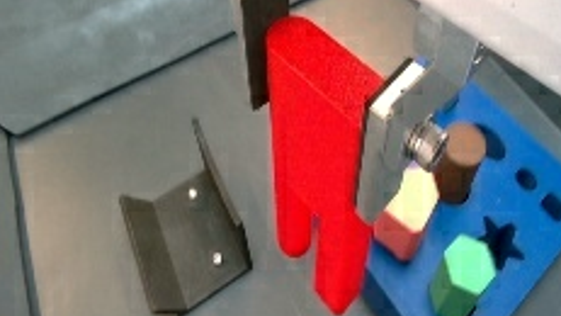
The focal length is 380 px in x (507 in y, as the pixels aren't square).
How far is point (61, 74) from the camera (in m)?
0.513
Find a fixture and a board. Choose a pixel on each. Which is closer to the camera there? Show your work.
Fixture: pixel (183, 222), depth ≈ 44.0 cm
Board: pixel (518, 266), depth ≈ 35.9 cm
Depths: 35.9 < 44.0
Answer: board
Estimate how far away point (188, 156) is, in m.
0.488
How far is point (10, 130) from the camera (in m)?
0.504
